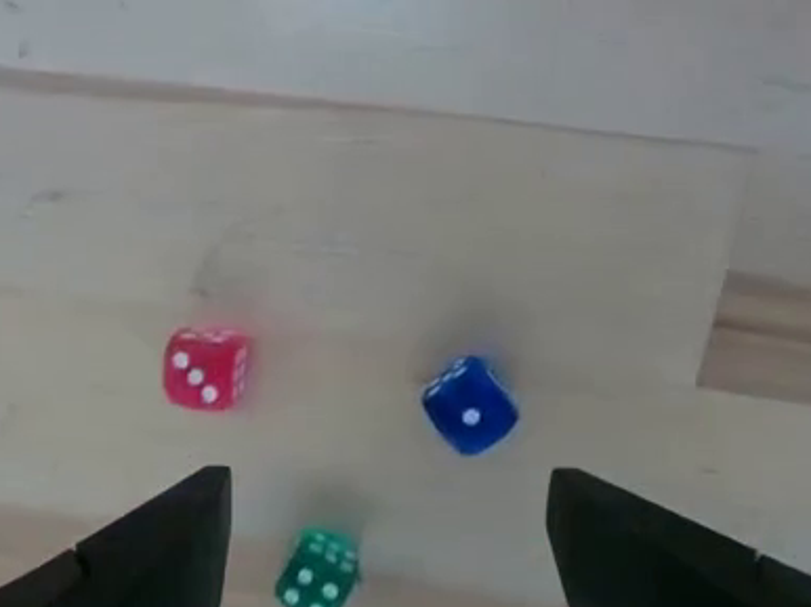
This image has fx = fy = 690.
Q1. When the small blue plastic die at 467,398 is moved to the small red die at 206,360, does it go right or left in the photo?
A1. left

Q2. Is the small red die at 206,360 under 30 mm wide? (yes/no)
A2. yes

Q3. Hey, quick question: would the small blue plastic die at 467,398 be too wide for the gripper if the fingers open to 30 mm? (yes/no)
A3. no

